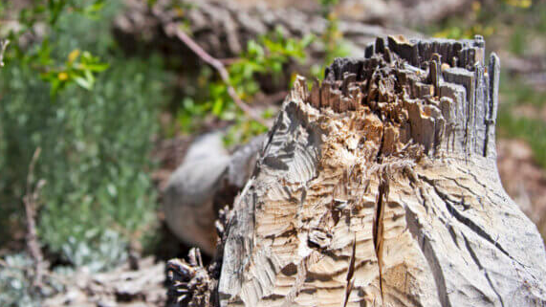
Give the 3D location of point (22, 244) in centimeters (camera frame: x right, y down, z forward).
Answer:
(-152, 55, 382)

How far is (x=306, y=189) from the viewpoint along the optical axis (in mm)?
1967

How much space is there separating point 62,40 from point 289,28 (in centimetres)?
188

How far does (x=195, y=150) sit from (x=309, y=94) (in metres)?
1.92

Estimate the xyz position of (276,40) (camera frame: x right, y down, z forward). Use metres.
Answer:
(0.02, -0.68, 3.98)

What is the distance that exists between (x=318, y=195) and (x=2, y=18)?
3.21m

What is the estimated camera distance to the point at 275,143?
2128mm

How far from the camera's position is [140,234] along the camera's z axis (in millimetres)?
3981

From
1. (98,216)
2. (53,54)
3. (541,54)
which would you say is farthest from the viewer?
(541,54)

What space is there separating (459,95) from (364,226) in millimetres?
483

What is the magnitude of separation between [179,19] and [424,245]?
395 centimetres

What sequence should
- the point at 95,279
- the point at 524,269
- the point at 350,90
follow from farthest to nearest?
the point at 95,279, the point at 350,90, the point at 524,269

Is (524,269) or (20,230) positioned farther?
(20,230)

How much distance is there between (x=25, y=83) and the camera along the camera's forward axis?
13.5 feet

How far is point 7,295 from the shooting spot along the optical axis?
3.11 metres

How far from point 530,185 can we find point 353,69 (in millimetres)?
3531

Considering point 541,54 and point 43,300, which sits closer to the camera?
point 43,300

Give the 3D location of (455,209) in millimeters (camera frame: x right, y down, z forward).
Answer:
(510, 160, 1861)

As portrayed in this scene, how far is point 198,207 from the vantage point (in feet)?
10.9

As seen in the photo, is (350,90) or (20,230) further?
(20,230)

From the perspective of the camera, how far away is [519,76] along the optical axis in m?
7.74

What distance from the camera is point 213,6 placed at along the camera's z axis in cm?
570

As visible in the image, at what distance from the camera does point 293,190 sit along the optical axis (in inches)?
77.5
